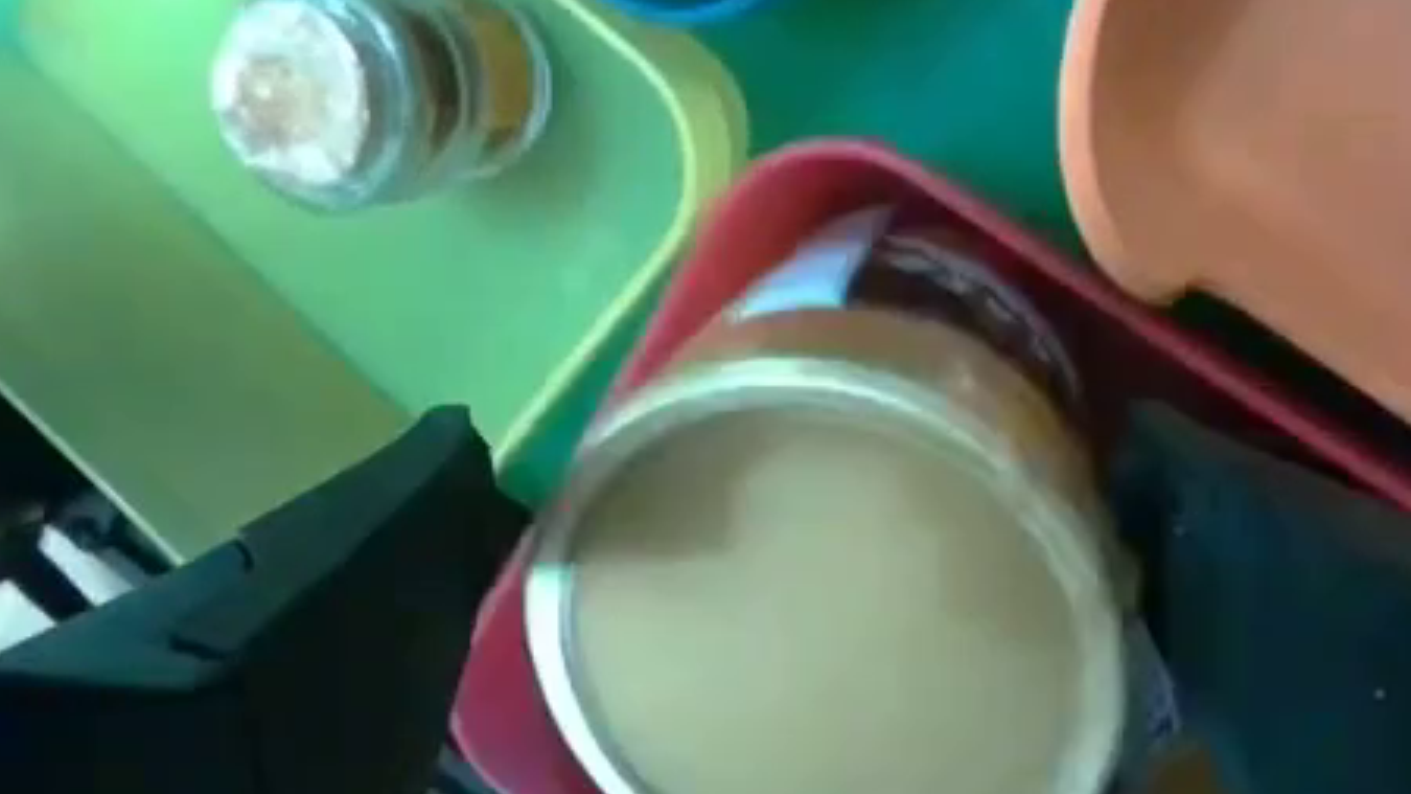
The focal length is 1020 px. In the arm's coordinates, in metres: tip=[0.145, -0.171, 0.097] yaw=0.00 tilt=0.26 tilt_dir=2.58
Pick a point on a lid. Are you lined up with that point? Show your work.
Lid: pixel (826, 632)
Going straight down, the gripper lands at: (799, 459)
Gap right in the image ≈ 0.005 m
Gap up in the image ≈ -0.013 m
Image right, in the arm's axes = (cos(yaw), sin(yaw)) = (cos(0.00), sin(0.00)) = (1.000, 0.000)
Image up, in the arm's axes = (-sin(yaw), cos(yaw)) = (0.000, 1.000)
Move = gap right × image right + gap up × image up = 0.005 × (1.000, 0.000) + (-0.013) × (0.000, 1.000) = (0.005, -0.013) m
New position = tip + move = (0.145, -0.171) + (0.005, -0.013) = (0.150, -0.184) m
Distance to move = √(0.005² + (-0.013)²) = 0.014 m
Lined up (within 0.02 m)? 0.014 < 0.02, so yes
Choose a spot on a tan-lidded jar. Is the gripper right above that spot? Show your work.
Tan-lidded jar: pixel (377, 83)
Going straight down, the gripper lands at: (799, 459)
Gap right in the image ≈ -0.077 m
Gap up in the image ≈ 0.039 m
Image right, in the arm's axes = (cos(yaw), sin(yaw)) = (cos(0.00), sin(0.00)) = (1.000, 0.000)
Image up, in the arm's axes = (-sin(yaw), cos(yaw)) = (0.000, 1.000)
Move = gap right × image right + gap up × image up = -0.077 × (1.000, 0.000) + 0.039 × (0.000, 1.000) = (-0.077, 0.039) m
New position = tip + move = (0.145, -0.171) + (-0.077, 0.039) = (0.068, -0.132) m
Distance to move = √((-0.077)² + 0.039²) = 0.086 m
Lined up (within 0.02 m)? 0.086 ≥ 0.02, so no
